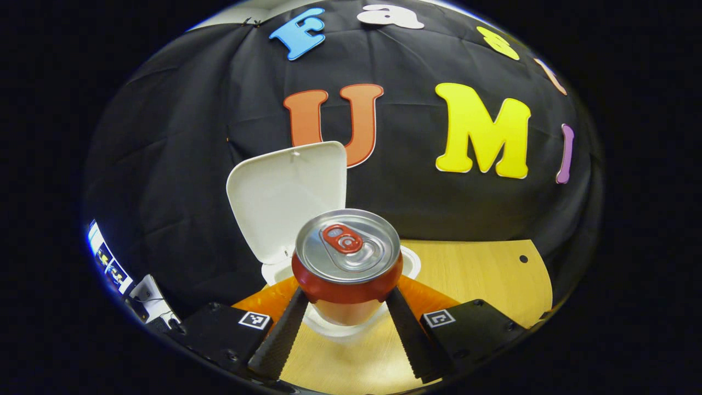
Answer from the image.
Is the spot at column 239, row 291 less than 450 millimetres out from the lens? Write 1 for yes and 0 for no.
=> 0
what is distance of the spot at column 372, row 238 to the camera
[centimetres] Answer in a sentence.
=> Seen from the camera, the spot at column 372, row 238 lies at a depth of 8.4 centimetres.
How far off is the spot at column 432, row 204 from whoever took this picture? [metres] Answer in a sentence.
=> The camera is separated from the spot at column 432, row 204 by 0.484 metres.
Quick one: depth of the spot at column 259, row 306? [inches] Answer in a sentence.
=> The camera is separated from the spot at column 259, row 306 by 2.9 inches.
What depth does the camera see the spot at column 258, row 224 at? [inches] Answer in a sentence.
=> In this image, the depth of the spot at column 258, row 224 is roughly 8.0 inches.
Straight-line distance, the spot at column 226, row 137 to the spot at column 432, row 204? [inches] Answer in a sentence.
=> As the crow flies, the spot at column 226, row 137 to the spot at column 432, row 204 is 31.4 inches.
